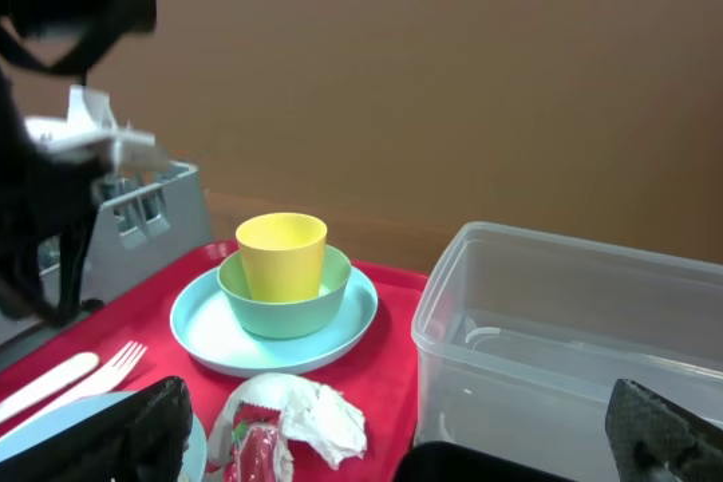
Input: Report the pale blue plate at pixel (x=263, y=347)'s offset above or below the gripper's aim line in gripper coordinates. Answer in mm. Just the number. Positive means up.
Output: -165
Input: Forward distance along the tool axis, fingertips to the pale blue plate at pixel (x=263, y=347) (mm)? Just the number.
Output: 225
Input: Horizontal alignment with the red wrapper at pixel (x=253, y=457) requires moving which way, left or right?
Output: left
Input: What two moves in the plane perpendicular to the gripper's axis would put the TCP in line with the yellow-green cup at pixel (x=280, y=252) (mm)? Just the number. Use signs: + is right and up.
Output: [-97, -84]
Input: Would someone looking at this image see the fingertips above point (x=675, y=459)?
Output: yes
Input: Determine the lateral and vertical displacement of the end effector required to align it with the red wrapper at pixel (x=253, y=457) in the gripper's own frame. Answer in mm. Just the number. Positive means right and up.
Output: [-81, -139]
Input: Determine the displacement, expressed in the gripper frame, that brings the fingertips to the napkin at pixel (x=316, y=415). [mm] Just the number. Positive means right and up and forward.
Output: [-55, -153, 139]
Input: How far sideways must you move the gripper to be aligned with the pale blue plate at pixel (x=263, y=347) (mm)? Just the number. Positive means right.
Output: -117
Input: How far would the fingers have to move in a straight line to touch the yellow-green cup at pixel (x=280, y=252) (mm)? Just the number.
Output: 274
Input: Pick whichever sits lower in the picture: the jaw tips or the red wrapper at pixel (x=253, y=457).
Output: the red wrapper at pixel (x=253, y=457)
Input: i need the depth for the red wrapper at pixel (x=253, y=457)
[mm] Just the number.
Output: 240
